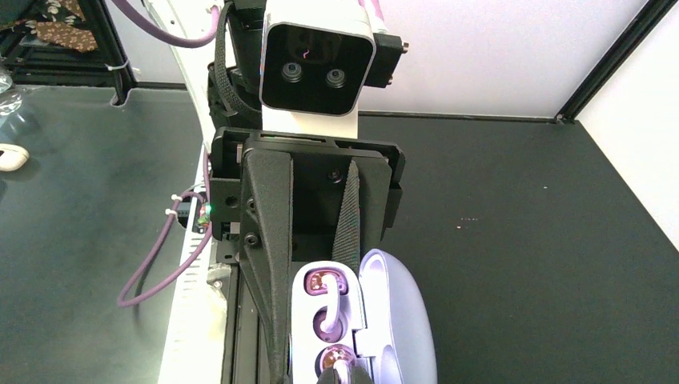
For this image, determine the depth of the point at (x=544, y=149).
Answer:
The camera is 74.0 centimetres from the point at (x=544, y=149).
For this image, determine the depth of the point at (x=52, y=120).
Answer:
The camera is 61.0 centimetres from the point at (x=52, y=120).
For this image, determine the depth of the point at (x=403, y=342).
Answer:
The camera is 11.2 centimetres from the point at (x=403, y=342).
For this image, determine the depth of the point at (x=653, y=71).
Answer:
The camera is 67.1 centimetres from the point at (x=653, y=71).
